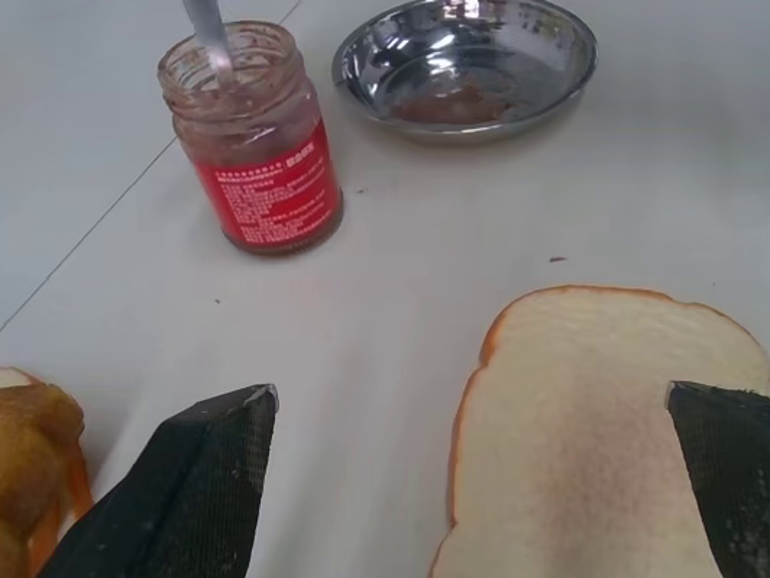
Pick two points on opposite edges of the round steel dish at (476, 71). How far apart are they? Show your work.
True size ≈ 13.6 cm
Endpoints: (332, 71), (592, 71)
Size in the image = 592 − 332 = 260 px
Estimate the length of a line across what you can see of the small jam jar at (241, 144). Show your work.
True size ≈ 5.1 cm
Endpoints: (193, 162), (320, 116)
Size in the image = √((320 − 193)² + (162 − 116)²) = 135 px
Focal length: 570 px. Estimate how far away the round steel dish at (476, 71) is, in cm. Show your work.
Depth = focal length × true size / size in the image = 570 × 13.6 / 260 = 29.8 cm
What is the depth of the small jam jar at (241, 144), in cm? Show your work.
Depth = focal length × true size / size in the image = 570 × 5.1 / 135 = 21.5 cm
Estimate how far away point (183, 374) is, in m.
0.220
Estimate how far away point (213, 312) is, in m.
0.238
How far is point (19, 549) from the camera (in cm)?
15.2
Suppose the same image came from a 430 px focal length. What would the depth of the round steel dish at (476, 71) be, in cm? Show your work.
Depth = focal length × true size / size in the image = 430 × 13.6 / 260 = 22.5 cm
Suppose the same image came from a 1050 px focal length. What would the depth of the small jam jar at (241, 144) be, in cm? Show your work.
Depth = focal length × true size / size in the image = 1050 × 5.1 / 135 = 39.7 cm
